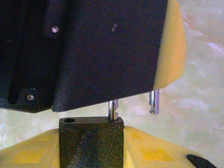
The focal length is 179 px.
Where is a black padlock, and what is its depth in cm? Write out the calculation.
Pixel: (91, 149)
Edge pixels: (59, 139), (123, 139)
Size in pixels = 123 − 59 = 64 px
Actual size ≈ 2.8 cm
Distance from the camera = focal length × actual size / size in pixels = 179 × 2.8 / 64 = 7.8 cm
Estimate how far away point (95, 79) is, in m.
0.06
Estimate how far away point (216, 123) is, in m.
0.15
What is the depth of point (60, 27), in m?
0.06
